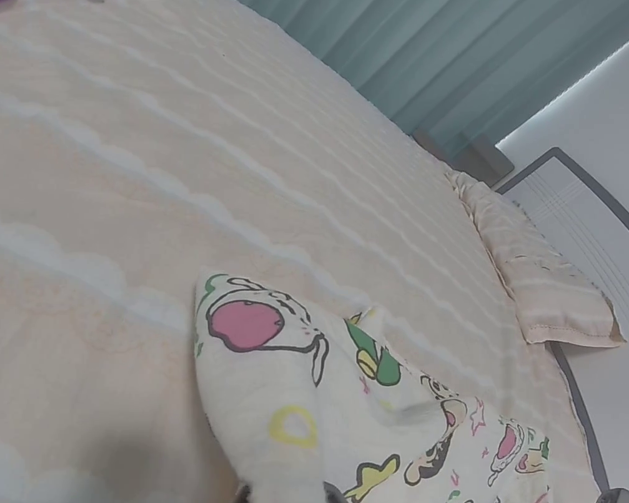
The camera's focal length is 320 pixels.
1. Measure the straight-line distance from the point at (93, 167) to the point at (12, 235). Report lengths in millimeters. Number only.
59
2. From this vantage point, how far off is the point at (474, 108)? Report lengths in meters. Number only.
1.502
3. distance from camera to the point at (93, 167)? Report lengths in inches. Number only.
5.6
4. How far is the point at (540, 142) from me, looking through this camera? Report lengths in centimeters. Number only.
132.9
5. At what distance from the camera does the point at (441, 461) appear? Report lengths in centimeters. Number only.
13.0
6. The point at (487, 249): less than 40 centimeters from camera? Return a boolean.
false
